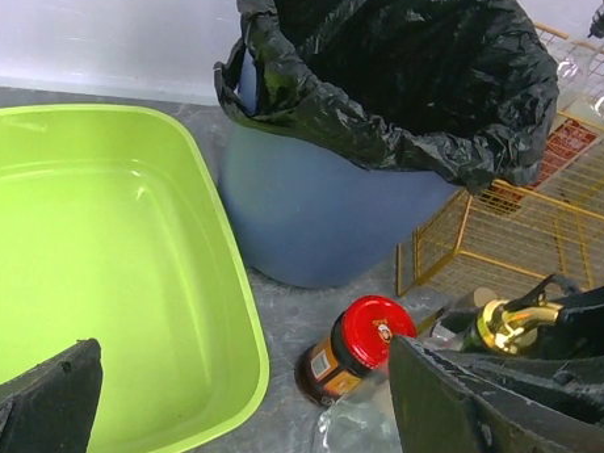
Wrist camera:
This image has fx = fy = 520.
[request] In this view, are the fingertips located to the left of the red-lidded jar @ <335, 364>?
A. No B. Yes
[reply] B
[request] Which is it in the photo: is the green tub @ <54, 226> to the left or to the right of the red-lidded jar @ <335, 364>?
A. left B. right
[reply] A
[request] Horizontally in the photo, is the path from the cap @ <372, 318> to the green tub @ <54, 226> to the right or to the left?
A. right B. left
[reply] B
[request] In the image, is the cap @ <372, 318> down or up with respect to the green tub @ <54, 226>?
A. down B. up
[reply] A
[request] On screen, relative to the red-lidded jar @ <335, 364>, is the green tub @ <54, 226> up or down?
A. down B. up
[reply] B
